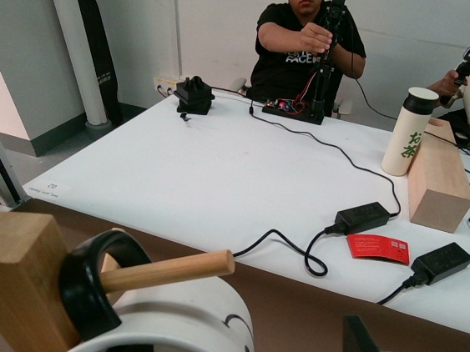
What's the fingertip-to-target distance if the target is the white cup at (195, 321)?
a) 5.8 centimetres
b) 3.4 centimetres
b) 3.4 centimetres
